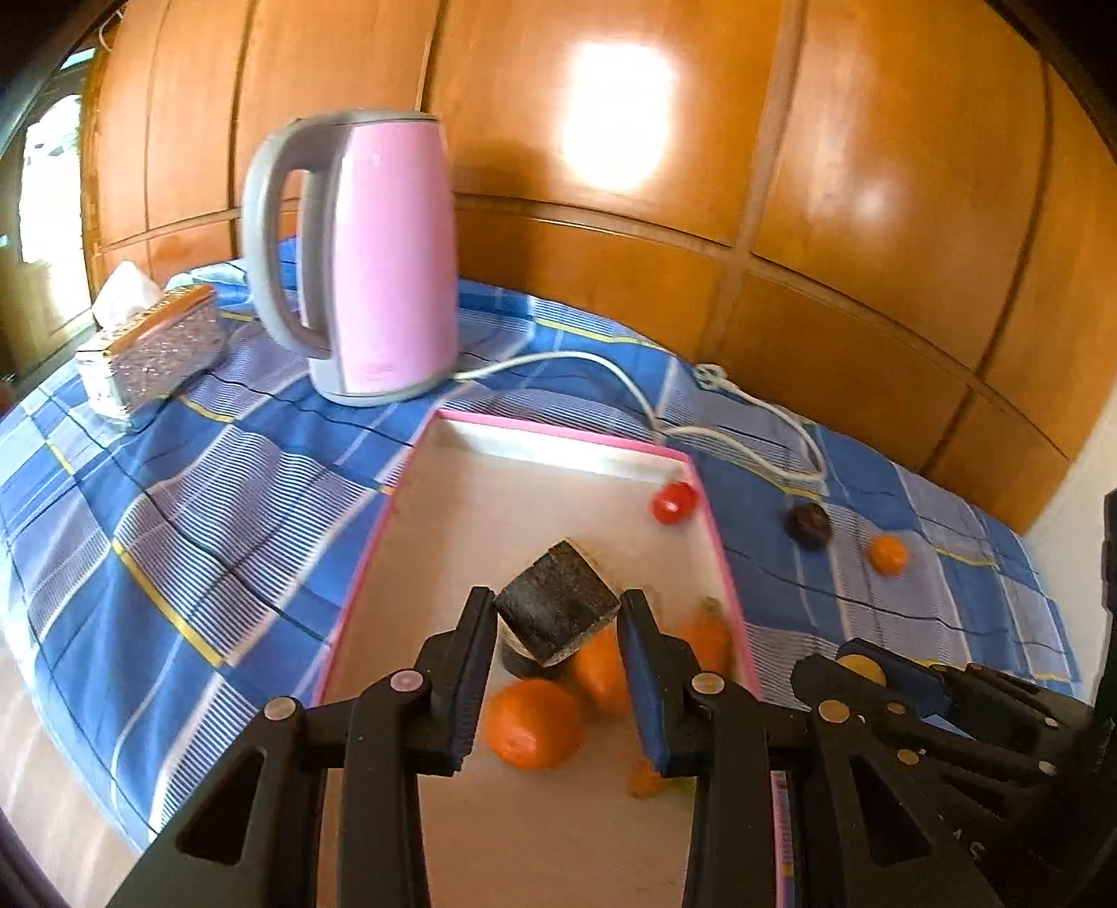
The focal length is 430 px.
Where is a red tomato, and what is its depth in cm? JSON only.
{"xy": [673, 502], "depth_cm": 26.8}
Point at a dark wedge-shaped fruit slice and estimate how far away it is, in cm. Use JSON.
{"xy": [559, 605], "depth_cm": 10.0}
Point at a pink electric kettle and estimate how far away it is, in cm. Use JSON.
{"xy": [362, 258], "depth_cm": 24.9}
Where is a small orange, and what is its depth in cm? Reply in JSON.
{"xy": [888, 553], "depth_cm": 27.9}
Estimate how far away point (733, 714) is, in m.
0.066
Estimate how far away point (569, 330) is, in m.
0.456
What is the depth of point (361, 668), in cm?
16.5
